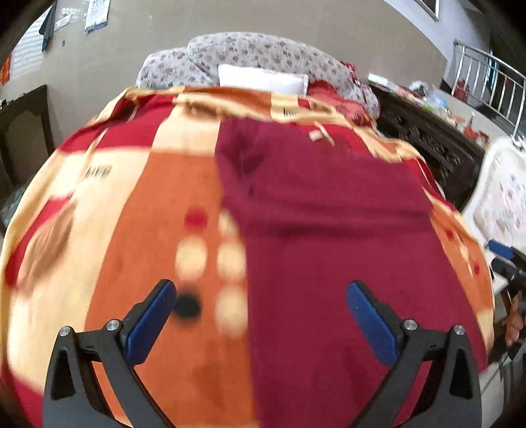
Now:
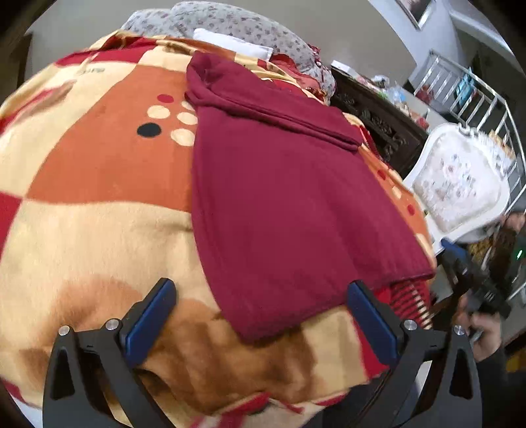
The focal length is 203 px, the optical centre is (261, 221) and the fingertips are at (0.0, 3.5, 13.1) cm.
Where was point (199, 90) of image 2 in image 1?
[239, 201]
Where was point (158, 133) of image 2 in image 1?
[199, 311]
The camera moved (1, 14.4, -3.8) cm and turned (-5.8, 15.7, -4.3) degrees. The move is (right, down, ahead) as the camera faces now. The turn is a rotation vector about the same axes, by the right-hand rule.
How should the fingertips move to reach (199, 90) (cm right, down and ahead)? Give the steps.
Same point in image 1: (239, 201)
Lens distortion: too large to triangulate
Depth ≈ 24.2 cm
Right of the camera ≈ -9.2 cm
Down from the camera ≈ -19.3 cm
From the fingertips = (right, down, depth) - fingertips = (-9.2, -19.3, 24.2) - (0.0, 3.5, 13.1) = (-9.2, -22.8, 11.1) cm
Between the fingers? no
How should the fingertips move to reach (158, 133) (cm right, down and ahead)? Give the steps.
Same point in image 1: (199, 311)
Lens distortion: too large to triangulate
Depth ≈ 17.4 cm
Right of the camera ≈ -10.6 cm
Down from the camera ≈ -9.0 cm
From the fingertips = (right, down, depth) - fingertips = (-10.6, -9.0, 17.4) - (0.0, 3.5, 13.1) = (-10.6, -12.5, 4.3) cm
Between the fingers? no
